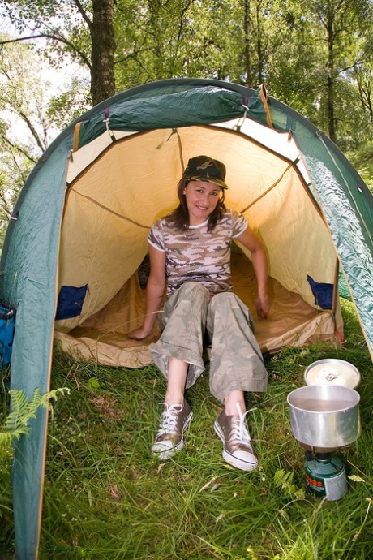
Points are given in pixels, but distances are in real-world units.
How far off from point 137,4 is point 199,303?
370 inches

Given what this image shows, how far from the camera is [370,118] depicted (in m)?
14.0

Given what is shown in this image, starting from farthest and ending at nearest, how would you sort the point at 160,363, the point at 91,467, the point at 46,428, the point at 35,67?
the point at 35,67, the point at 160,363, the point at 91,467, the point at 46,428

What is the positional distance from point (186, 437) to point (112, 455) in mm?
320

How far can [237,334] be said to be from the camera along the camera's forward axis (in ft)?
6.52

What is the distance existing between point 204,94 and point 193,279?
97 cm

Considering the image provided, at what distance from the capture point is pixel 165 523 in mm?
1564

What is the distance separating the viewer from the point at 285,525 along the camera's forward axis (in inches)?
59.6

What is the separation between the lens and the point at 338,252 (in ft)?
5.28

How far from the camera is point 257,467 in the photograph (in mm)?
1748

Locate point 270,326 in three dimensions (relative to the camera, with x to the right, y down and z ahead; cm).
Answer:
(52, 29, 279)

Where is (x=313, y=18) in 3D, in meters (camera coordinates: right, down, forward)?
(3.43, -7.07, 12.27)

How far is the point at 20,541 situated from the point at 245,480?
796 millimetres

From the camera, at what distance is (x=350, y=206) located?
1824mm

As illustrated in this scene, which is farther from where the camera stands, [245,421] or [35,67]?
[35,67]

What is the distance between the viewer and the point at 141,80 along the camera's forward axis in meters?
11.1

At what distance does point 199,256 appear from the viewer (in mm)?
2539

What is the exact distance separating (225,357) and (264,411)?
0.32 meters

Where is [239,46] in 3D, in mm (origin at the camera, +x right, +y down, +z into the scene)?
(1433, -6289, 12234)

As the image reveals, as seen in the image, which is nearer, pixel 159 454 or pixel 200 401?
pixel 159 454

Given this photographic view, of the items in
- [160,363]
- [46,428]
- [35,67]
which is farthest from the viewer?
[35,67]

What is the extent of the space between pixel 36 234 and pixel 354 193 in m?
1.49

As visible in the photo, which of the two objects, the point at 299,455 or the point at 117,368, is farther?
the point at 117,368
